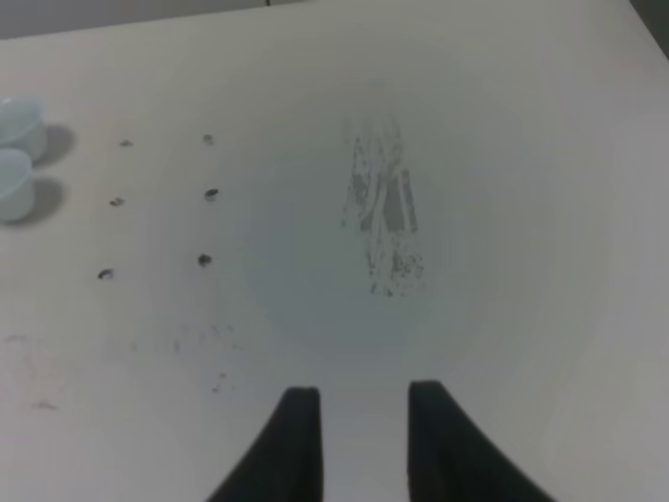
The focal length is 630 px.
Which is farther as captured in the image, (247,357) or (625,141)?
(625,141)

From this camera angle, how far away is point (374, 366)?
40.2 centimetres

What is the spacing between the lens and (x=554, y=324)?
407 millimetres

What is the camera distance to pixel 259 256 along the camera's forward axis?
0.47 metres

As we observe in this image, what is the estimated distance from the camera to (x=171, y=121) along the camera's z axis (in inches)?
23.20

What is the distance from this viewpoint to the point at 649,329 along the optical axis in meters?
0.40

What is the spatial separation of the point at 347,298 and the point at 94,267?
0.20 meters

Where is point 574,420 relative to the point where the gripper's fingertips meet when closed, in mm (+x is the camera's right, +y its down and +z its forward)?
(134, 64, 246)

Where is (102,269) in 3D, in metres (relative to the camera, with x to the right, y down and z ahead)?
(-0.175, 0.011, 0.481)

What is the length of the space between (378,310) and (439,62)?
290mm

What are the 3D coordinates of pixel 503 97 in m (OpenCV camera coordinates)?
(0.150, -0.139, 0.559)

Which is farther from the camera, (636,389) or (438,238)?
(438,238)

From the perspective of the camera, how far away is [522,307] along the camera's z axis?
16.44 inches

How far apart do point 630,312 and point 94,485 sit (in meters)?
0.38

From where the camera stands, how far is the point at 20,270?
49.0cm

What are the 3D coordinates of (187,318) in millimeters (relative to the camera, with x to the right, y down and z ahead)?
(-102, 44, 444)

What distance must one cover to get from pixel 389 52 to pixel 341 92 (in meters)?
0.07

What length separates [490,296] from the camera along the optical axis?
0.43 meters

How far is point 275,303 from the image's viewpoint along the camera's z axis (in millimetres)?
443

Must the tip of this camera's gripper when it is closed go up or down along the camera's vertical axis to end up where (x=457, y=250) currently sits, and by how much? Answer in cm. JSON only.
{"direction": "up", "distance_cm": 3.4}

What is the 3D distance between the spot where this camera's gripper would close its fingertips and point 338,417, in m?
0.27

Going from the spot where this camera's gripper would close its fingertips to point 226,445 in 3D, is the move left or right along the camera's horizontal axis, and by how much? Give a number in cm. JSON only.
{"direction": "left", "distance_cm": 6.9}

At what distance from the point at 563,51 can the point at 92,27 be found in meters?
0.53

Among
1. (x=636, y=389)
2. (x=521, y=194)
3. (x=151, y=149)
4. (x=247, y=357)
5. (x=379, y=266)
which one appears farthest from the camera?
(x=151, y=149)

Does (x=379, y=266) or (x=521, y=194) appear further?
(x=521, y=194)

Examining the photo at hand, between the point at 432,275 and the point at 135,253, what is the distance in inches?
8.95

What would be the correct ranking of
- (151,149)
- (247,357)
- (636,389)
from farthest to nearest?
(151,149) > (247,357) > (636,389)
